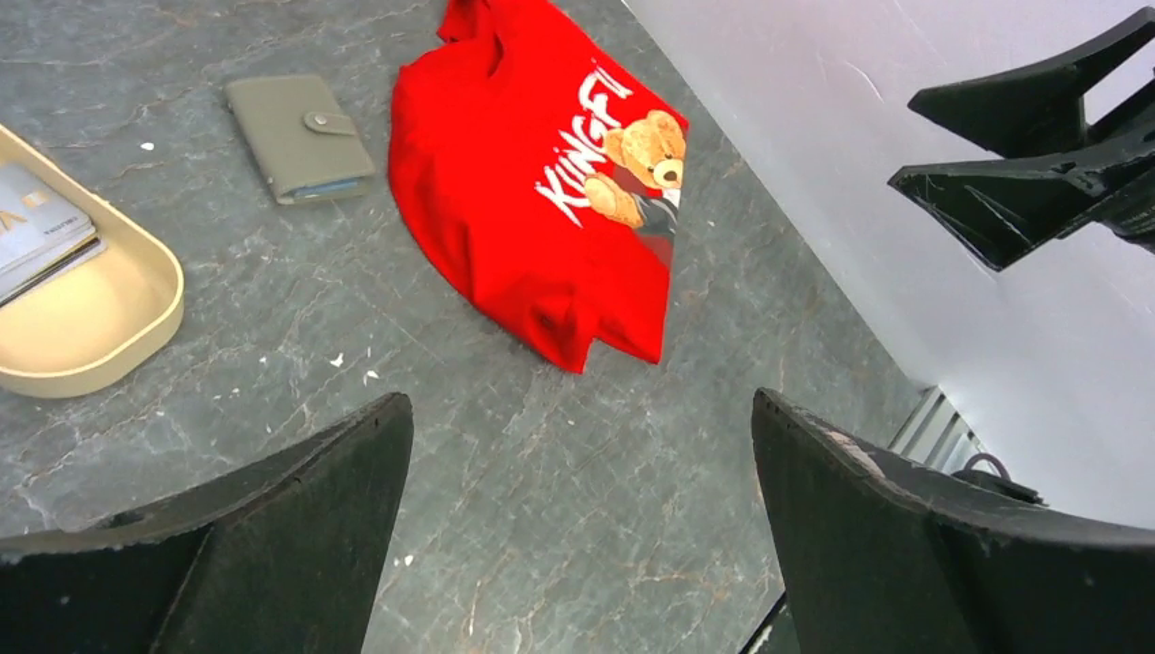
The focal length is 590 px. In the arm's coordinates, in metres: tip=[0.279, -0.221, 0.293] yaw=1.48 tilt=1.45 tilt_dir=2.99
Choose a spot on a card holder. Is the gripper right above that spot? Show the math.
Card holder: at (298, 130)
Where the gripper would land: (377, 574)
Offset right in the picture ≈ -0.117 m
Offset up in the picture ≈ 0.308 m
Picture right, in the arm's axes = (cos(yaw), sin(yaw)) = (cos(1.48), sin(1.48)) = (0.091, 0.996)
Picture up, in the arm's axes = (-sin(yaw), cos(yaw)) = (-0.996, 0.091)
Move = offset right × picture right + offset up × picture up = -0.117 × (0.091, 0.996) + 0.308 × (-0.996, 0.091) = (-0.317, -0.089) m
New position = tip + move = (0.279, -0.221) + (-0.317, -0.089) = (-0.038, -0.310) m
Distance to move = √((-0.317)² + (-0.089)²) = 0.329 m
Lined up (within 0.02 m)? 0.329 ≥ 0.02, so no
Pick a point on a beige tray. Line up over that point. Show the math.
Beige tray: at (90, 323)
Where the gripper would land: (377, 574)
Offset right in the picture ≈ -0.187 m
Offset up in the picture ≈ 0.123 m
Picture right, in the arm's axes = (cos(yaw), sin(yaw)) = (cos(1.48), sin(1.48)) = (0.091, 0.996)
Picture up, in the arm's axes = (-sin(yaw), cos(yaw)) = (-0.996, 0.091)
Move = offset right × picture right + offset up × picture up = -0.187 × (0.091, 0.996) + 0.123 × (-0.996, 0.091) = (-0.140, -0.175) m
New position = tip + move = (0.279, -0.221) + (-0.140, -0.175) = (0.139, -0.396) m
Distance to move = √((-0.140)² + (-0.175)²) = 0.224 m
Lined up already (within 0.02 m)? 0.224 ≥ 0.02, so no
